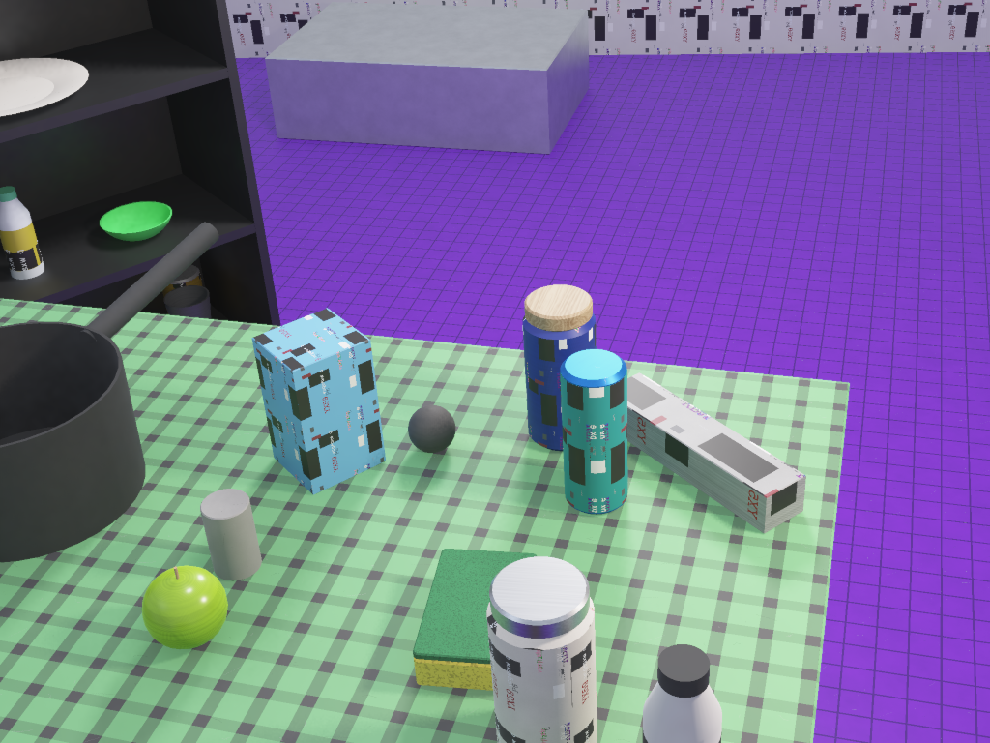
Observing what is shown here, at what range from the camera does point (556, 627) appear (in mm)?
796

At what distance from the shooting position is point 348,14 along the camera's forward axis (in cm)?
417.9

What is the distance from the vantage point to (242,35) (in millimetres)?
4620

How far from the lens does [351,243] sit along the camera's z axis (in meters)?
3.395

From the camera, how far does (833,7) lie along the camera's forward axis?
4276mm

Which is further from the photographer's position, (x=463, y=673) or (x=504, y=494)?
(x=504, y=494)

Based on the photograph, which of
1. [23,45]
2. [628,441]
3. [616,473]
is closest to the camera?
[616,473]

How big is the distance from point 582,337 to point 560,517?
0.152 metres

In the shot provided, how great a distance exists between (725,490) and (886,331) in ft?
6.333

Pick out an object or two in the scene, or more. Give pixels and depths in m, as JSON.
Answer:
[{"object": "sponge", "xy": [459, 620], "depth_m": 0.952}, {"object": "jar", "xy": [546, 346], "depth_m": 1.109}]

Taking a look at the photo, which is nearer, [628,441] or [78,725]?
[78,725]

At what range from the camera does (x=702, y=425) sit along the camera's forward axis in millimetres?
1129

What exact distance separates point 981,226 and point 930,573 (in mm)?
1339

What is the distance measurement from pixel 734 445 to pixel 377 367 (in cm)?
38.5

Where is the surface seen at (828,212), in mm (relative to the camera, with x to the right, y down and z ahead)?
(857, -409, 3384)

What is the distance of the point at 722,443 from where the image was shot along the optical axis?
1.105m

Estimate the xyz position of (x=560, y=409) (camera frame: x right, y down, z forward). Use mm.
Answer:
(57, 33, 1141)

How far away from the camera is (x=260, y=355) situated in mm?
1118
